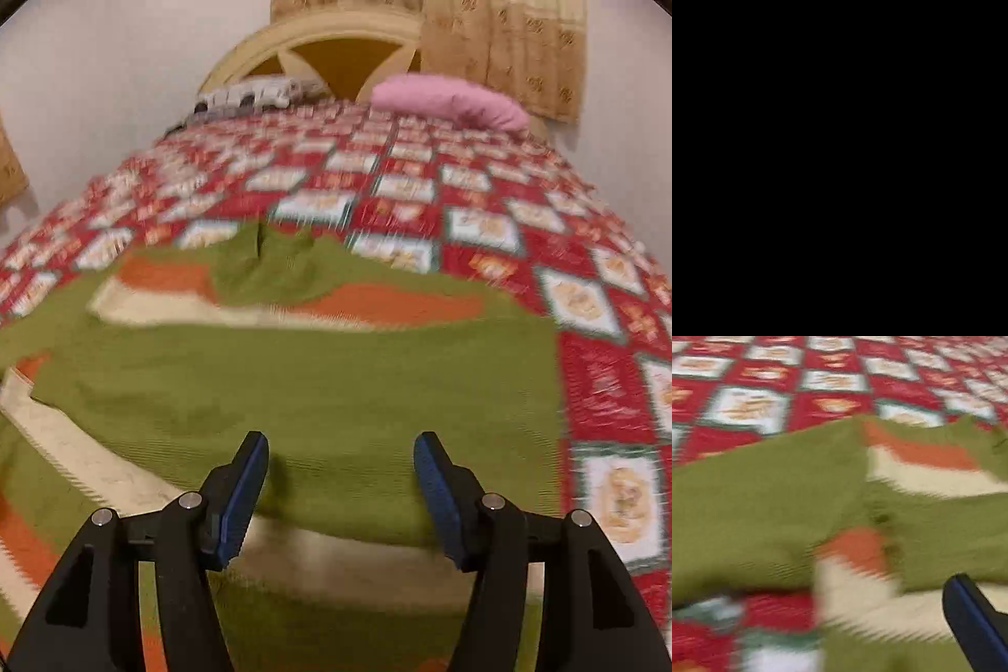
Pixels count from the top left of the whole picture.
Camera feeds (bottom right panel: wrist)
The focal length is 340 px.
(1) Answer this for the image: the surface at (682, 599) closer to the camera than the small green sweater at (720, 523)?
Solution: Yes.
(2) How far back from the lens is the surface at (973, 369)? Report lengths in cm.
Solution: Approximately 61.8 centimeters.
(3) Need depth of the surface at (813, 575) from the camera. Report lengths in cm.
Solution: Approximately 18.7 centimeters.
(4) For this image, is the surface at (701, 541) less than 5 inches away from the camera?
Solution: No.
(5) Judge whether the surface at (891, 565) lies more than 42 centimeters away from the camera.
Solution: No.
